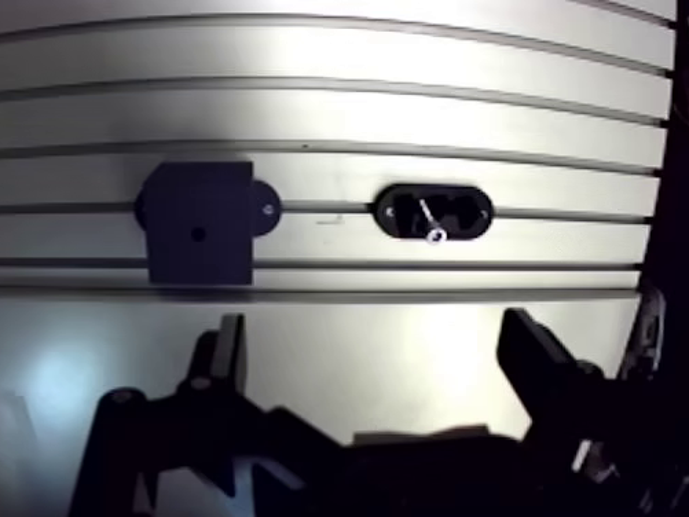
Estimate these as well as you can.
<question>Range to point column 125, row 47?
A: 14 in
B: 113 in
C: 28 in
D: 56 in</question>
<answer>A</answer>
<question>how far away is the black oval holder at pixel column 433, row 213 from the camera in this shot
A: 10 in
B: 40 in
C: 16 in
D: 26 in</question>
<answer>C</answer>
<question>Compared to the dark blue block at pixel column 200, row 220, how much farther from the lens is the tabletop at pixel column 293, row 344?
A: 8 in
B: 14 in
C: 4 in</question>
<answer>C</answer>
